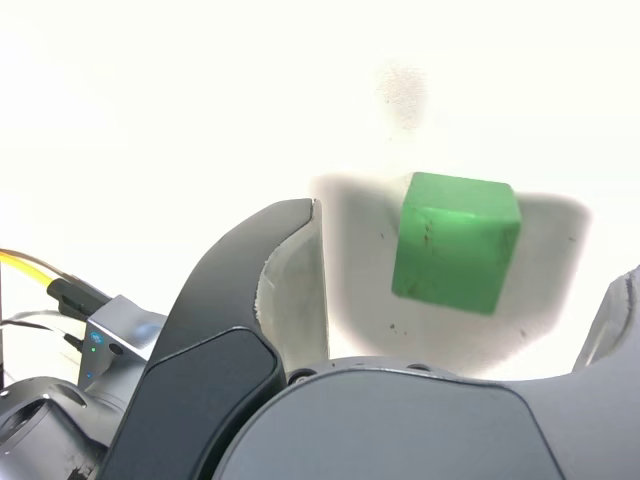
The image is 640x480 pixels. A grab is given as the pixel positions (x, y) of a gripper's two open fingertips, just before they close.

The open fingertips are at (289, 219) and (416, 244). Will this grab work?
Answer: No

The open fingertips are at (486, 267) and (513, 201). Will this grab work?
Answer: No

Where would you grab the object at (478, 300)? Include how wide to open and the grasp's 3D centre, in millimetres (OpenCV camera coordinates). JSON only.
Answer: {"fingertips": [[382, 216], [530, 239]], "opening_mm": 62, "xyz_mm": [59, -6, 168]}

